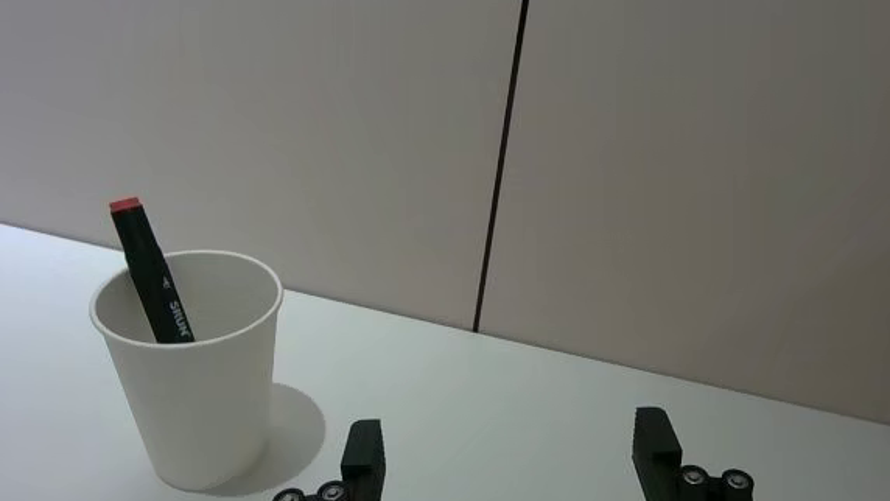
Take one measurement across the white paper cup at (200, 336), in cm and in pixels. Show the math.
True size ~ 13.1 cm
Endpoints: (167, 256), (254, 464)
Size in the image = sqrt((254 - 167)**2 + (464 - 256)**2) = 225 px
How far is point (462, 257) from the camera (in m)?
0.47
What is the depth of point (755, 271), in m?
0.43
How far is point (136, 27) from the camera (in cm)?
43.8
